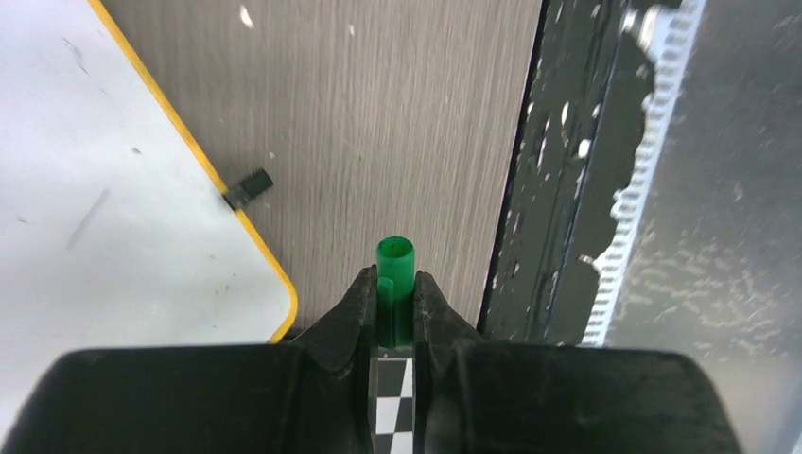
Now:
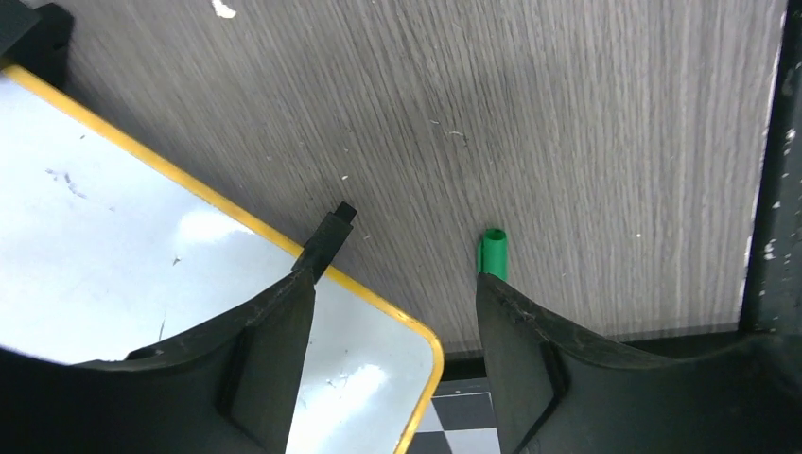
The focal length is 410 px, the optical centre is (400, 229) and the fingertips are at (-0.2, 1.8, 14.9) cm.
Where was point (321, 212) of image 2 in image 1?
[241, 175]
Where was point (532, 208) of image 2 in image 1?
[384, 217]
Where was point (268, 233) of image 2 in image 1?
[207, 166]
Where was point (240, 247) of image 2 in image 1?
[184, 165]
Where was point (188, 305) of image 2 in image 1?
[130, 185]
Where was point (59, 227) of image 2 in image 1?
[57, 82]
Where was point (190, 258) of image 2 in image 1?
[146, 155]
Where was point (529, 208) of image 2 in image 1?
[381, 217]
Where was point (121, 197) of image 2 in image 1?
[111, 85]
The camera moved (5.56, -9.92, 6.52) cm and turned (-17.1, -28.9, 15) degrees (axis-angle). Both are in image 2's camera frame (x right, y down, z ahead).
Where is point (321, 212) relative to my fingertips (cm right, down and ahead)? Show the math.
Same point in image 1: (241, 175)
Lens distortion: small
With the camera's turn undone = (241, 175) rotated by (17.1, 28.9, -15) degrees = (426, 67)
Parallax in y = 67 − 212 = -145 px
Pixels from centre = 67 − 229 = -162 px
Depth = (focal length × move down − pixels from centre × move ahead) / parallax = (410 × (-9.92) − (-162) × 6.52) / (-145) = (-4067.2 − (-1056.24)) / (-145) = -3010.96 / (-145) = 20.8 cm
Right of the camera = (x − centre x) × depth / focal length = (321 − 400) × 20.8 / 410 = -4.0 cm
Down from the camera = (y − centre y) × depth / focal length = (212 − 229) × 20.8 / 410 = -0.9 cm
Offset = (right, down, depth) − fingertips = (-4.0, -0.9, 20.8) − (-0.2, 1.8, 14.9) = (-3.8, -2.7, 5.9) cm
Between the fingers? no
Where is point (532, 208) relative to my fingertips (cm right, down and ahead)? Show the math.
Same point in image 1: (384, 217)
Lens distortion: small
With the camera's turn undone = (384, 217) rotated by (17.1, 28.9, -15) degrees = (589, 54)
Parallax in y = 54 − 208 = -154 px
Pixels from centre = 54 − 229 = -175 px
Depth = (focal length × move down − pixels from centre × move ahead) / parallax = (410 × (-9.92) − (-175) × 6.52) / (-154) = (-4067.2 − (-1141)) / (-154) = -2926.2 / (-154) = 19.0 cm
Right of the camera = (x − centre x) × depth / focal length = (532 − 400) × 19.0 / 410 = 6.1 cm
Down from the camera = (y − centre y) × depth / focal length = (208 − 229) × 19.0 / 410 = -1.0 cm
Offset = (right, down, depth) − fingertips = (6.1, -1.0, 19.0) − (-0.2, 1.8, 14.9) = (6.3, -2.8, 4.1) cm
Between the fingers? no
